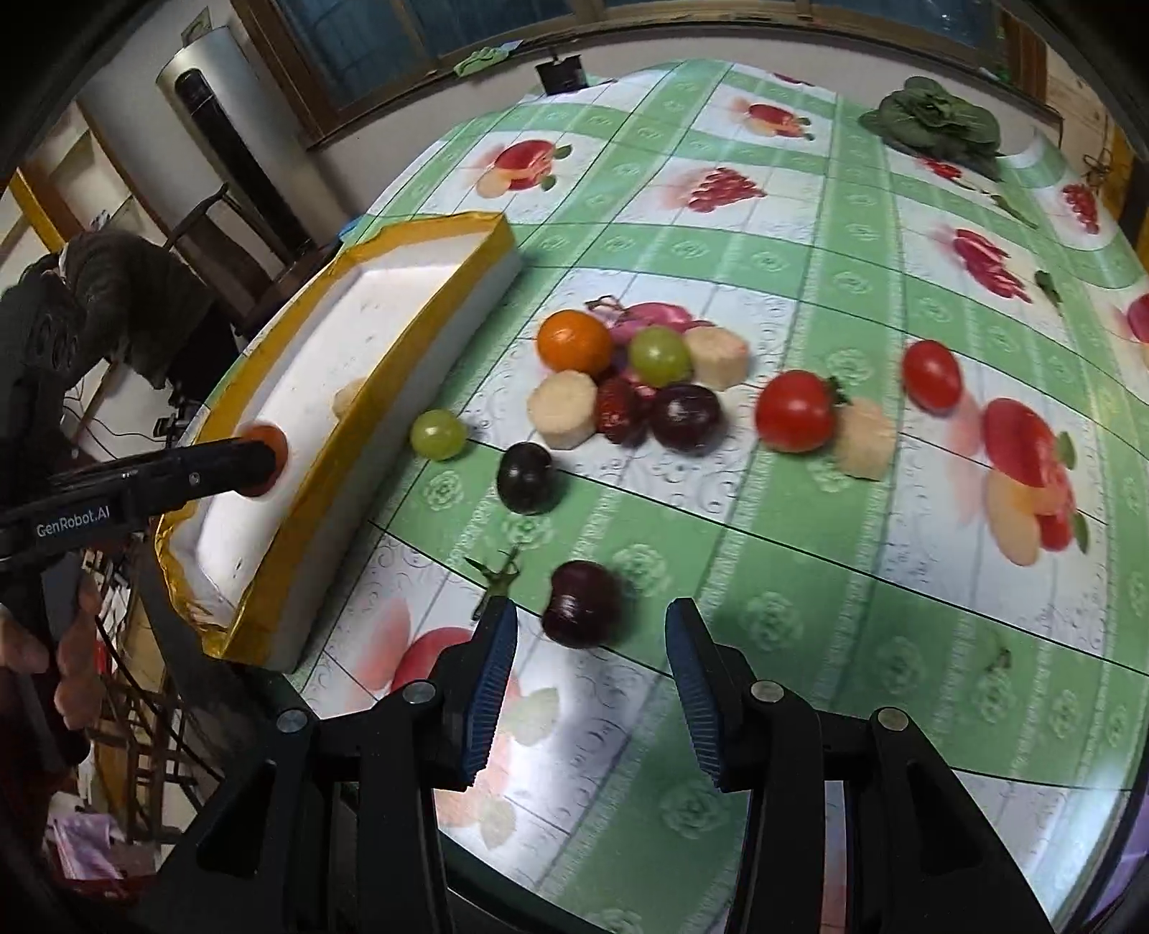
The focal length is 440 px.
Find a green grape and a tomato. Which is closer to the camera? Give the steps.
Green grape: at (436, 432), depth: about 19.1 cm
Tomato: at (931, 374), depth: about 13.9 cm
Depths: 13.9 < 19.1
Closer: tomato
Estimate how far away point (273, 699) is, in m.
0.169
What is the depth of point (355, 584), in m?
0.187
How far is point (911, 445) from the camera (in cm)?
15.0
